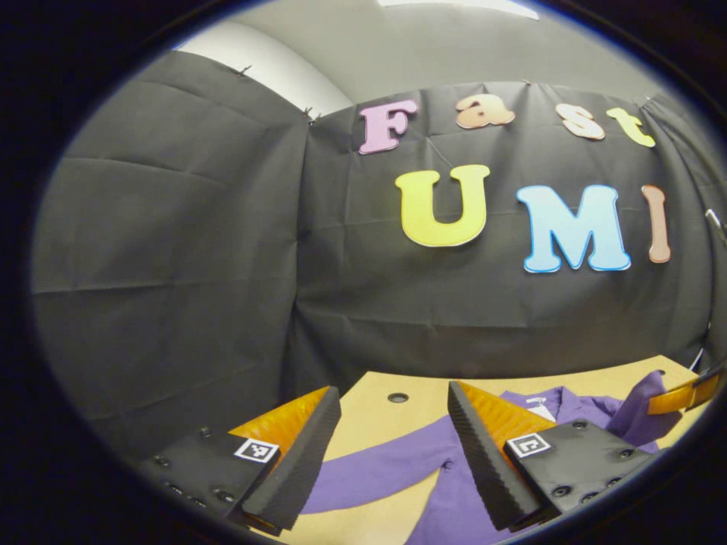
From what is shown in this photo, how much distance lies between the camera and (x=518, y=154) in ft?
2.251

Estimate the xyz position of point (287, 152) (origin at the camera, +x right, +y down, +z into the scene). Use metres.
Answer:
(-0.458, -0.783, 1.195)

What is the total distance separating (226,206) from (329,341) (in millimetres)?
821

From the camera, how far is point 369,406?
0.570 metres

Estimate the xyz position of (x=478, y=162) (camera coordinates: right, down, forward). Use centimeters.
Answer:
(44.4, -50.8, 79.5)

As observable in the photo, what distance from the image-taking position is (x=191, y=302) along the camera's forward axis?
0.722 metres

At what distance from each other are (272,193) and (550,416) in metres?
1.460

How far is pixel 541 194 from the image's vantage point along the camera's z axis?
0.627 m

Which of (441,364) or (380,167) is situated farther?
(380,167)

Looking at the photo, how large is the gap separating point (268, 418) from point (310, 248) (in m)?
1.114

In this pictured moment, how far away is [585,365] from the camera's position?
517 mm

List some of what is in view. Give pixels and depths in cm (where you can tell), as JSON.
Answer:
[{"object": "jacket", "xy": [450, 491]}, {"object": "raised sleeve", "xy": [641, 412]}, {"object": "flat sleeve", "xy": [383, 468]}, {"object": "table", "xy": [375, 409], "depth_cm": 55.2}]

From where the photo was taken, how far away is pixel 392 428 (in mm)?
461

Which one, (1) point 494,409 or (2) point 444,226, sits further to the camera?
(2) point 444,226

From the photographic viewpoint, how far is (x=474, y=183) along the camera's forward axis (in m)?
0.790

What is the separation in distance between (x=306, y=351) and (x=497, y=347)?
0.881 meters

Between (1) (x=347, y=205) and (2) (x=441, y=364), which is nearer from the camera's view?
(2) (x=441, y=364)

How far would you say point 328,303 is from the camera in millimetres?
1076
